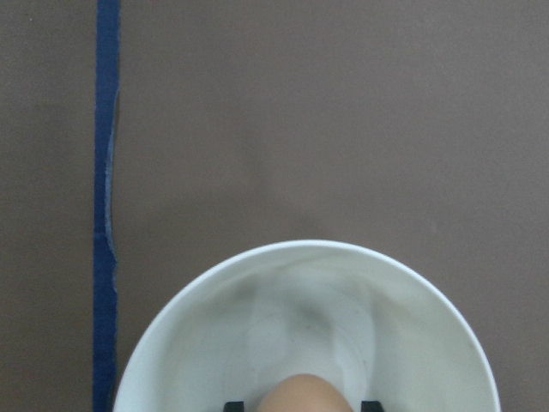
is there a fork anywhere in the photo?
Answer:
no, there's no fork in view.
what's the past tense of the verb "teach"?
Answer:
taught
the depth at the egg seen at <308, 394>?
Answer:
approximately 15.7 centimeters
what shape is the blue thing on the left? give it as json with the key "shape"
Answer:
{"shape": "long thin strip"}
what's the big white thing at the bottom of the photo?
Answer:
a bowl
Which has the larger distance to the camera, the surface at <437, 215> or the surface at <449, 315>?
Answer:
the surface at <437, 215>
